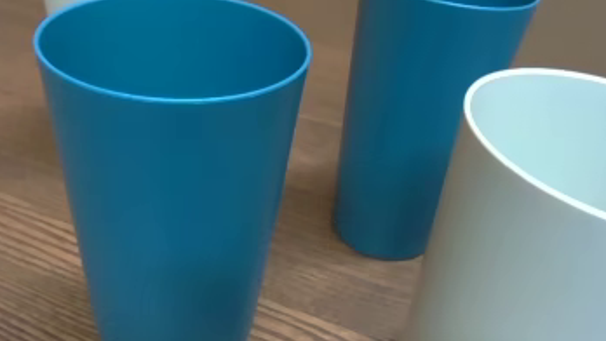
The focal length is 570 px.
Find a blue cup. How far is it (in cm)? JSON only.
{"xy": [175, 66], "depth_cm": 23.6}
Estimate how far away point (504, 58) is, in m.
0.277
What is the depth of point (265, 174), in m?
0.187
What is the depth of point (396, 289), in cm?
33.5
